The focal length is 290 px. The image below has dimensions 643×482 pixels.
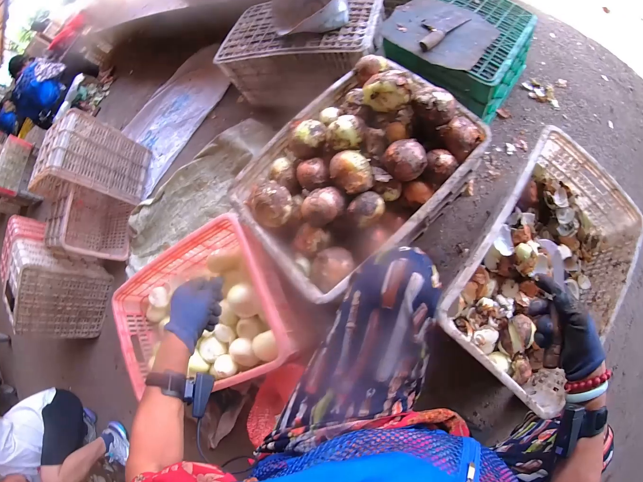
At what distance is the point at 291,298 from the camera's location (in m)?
0.680

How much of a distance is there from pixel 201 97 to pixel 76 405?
1.612 metres

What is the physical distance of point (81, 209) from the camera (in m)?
1.015

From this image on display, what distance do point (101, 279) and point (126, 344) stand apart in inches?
21.73

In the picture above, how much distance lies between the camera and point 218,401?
842 mm

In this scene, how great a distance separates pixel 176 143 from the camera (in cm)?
114.2

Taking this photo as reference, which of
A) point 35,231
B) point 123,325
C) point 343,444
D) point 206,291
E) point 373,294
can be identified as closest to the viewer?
point 343,444

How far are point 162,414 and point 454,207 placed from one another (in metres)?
0.833

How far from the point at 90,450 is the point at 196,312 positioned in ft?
3.920

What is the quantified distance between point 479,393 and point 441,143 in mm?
644

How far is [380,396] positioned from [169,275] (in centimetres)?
68.2

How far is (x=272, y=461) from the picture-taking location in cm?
32.8

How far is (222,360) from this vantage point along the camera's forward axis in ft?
2.248

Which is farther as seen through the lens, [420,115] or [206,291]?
[420,115]

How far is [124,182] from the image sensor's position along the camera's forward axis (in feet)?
3.324

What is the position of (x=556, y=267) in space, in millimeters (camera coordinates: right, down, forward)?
(331, 28, 311)

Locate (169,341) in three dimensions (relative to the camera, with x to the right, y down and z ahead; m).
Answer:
(-0.211, 0.138, 0.353)

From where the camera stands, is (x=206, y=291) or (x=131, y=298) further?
(x=131, y=298)

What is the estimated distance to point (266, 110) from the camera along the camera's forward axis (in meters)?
1.032

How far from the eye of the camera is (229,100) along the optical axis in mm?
1112

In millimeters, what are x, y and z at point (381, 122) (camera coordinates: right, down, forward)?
(129, -253, 579)

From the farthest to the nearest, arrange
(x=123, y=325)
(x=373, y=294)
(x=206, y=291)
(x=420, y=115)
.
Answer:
(x=123, y=325)
(x=420, y=115)
(x=206, y=291)
(x=373, y=294)

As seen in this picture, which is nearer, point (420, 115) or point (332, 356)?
point (332, 356)
